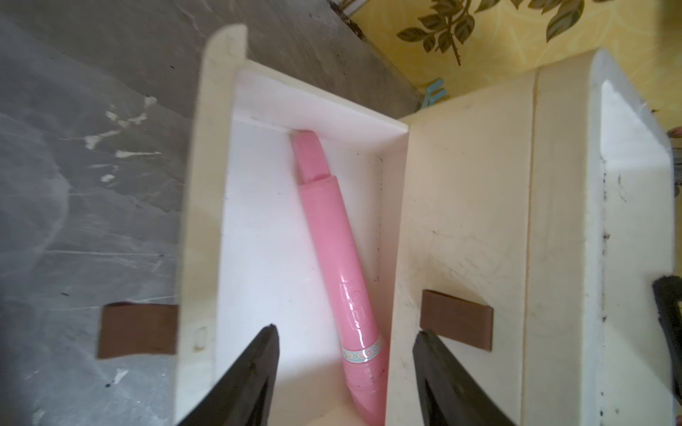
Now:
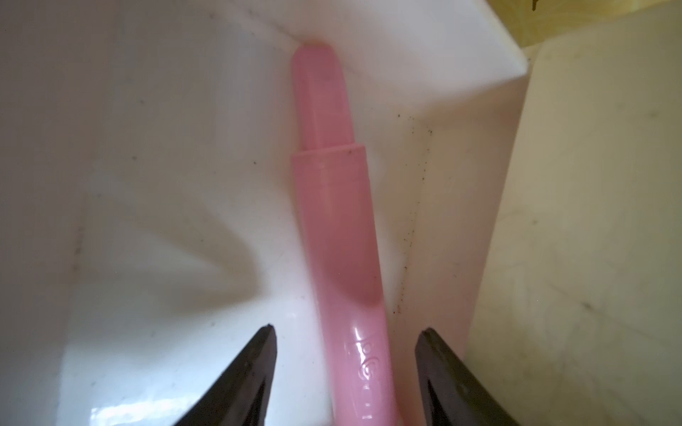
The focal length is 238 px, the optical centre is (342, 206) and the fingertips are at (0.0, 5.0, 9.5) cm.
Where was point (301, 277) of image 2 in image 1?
[311, 256]
